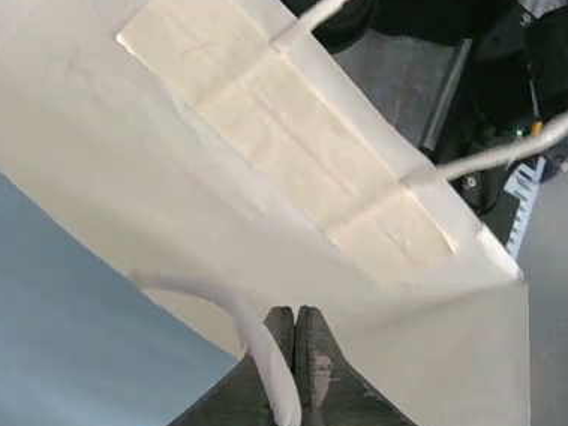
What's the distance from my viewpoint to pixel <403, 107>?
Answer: roughly 21.4 inches
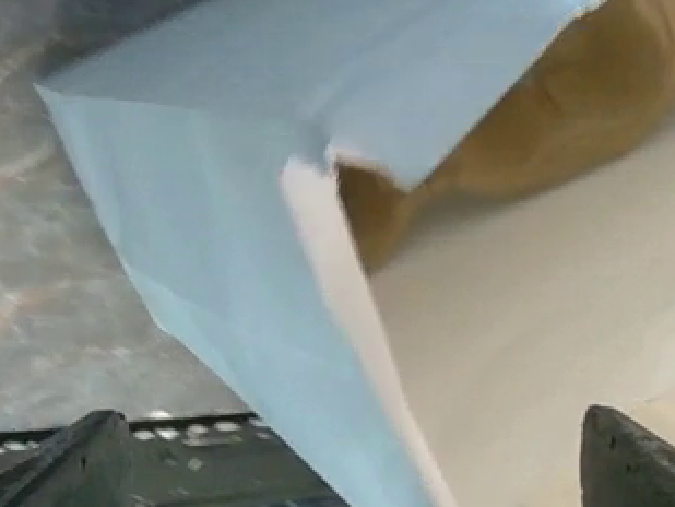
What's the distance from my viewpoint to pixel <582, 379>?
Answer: roughly 9.6 inches
